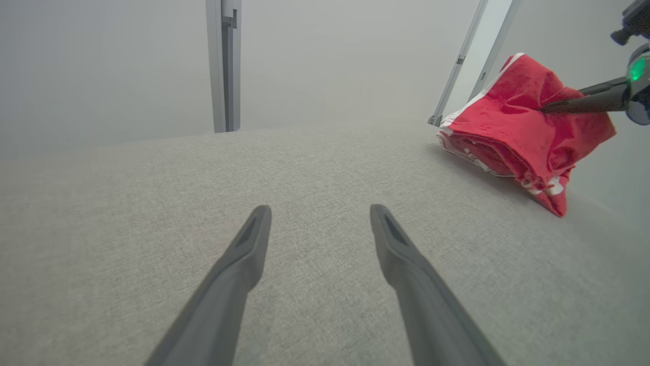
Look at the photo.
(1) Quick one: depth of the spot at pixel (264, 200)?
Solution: 0.201 meters or so.
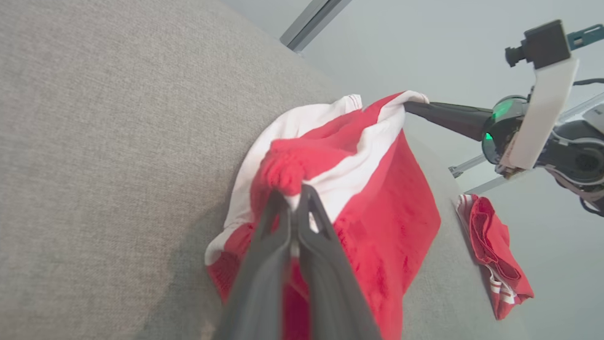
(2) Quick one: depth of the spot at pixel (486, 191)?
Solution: 1.224 meters or so.
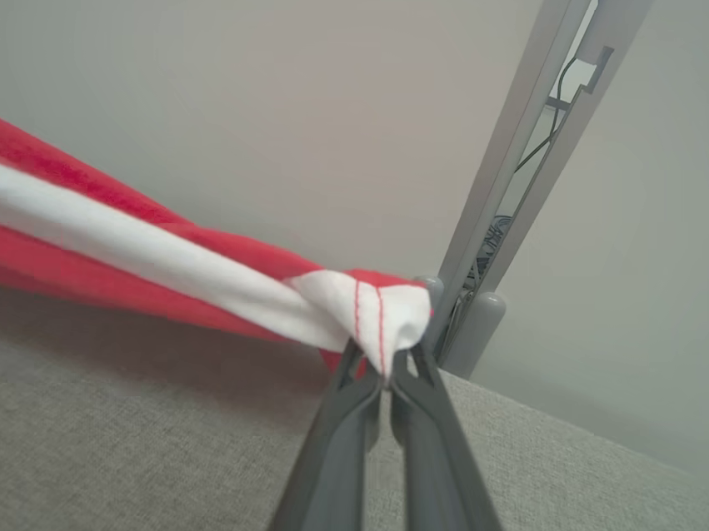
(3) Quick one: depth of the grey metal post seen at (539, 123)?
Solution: 0.351 meters or so.
